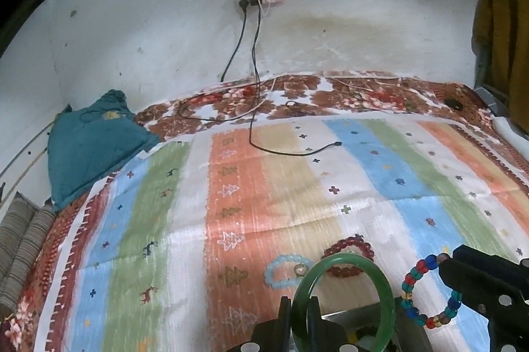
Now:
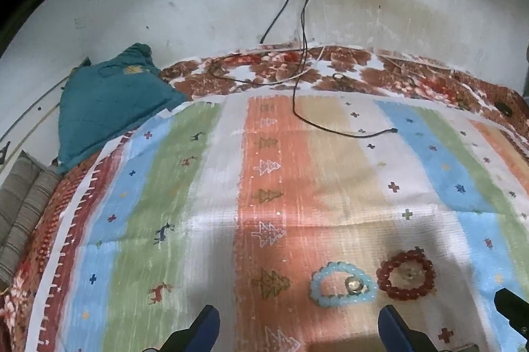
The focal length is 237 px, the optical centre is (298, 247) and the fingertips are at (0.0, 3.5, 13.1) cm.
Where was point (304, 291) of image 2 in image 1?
[260, 279]
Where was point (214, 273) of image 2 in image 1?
[189, 274]
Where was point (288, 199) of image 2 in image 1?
[245, 212]
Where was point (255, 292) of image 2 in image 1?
[221, 284]
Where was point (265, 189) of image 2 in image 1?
[227, 207]
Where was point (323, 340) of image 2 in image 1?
[277, 313]
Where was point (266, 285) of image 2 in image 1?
[229, 277]
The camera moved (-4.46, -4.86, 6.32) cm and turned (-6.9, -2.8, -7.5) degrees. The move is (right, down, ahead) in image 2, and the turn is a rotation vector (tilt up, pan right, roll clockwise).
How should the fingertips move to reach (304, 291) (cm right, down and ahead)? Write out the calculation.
Match in image 1: (260, 279)
Lens distortion: small
Corrected for the turn = (260, 279) rotated by (6.9, 2.8, 7.5) degrees = (270, 246)
Parallax in y = 246 - 291 = -45 px
Pixels from centre = 246 - 247 = -1 px
Depth = (focal length * move down - pixels from centre * move ahead) / parallax = (237 * (-4.86) - (-1) * 6.32) / (-45) = (-1151.82 - (-6.32)) / (-45) = -1145.5 / (-45) = 25.5 cm
Right of the camera = (x - centre x) * depth / focal length = (304 - 298) * 25.5 / 237 = 0.6 cm
Down from the camera = (y - centre y) * depth / focal length = (291 - 247) * 25.5 / 237 = 4.7 cm
From the fingertips = (right, down, depth) - fingertips = (0.6, 4.7, 25.5) - (0.0, 3.5, 13.1) = (0.6, 1.2, 12.4) cm
If I closed now, would that point be between the fingertips? no
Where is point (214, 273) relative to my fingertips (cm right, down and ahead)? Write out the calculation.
Match in image 1: (189, 274)
Lens distortion: small
Corrected for the turn = (189, 274) rotated by (6.9, 2.8, 7.5) degrees = (202, 232)
Parallax in y = 232 - 273 = -41 px
Pixels from centre = 232 - 247 = -15 px
Depth = (focal length * move down - pixels from centre * move ahead) / parallax = (237 * (-4.86) - (-15) * 6.32) / (-41) = (-1151.82 - (-94.8)) / (-41) = -1057.02 / (-41) = 25.8 cm
Right of the camera: about -9.7 cm
Down from the camera: about 3.0 cm
From the fingertips = (right, down, depth) - fingertips = (-9.7, 3.0, 25.8) - (0.0, 3.5, 13.1) = (-9.7, -0.5, 12.7) cm
If I closed now, would that point be between the fingertips? no
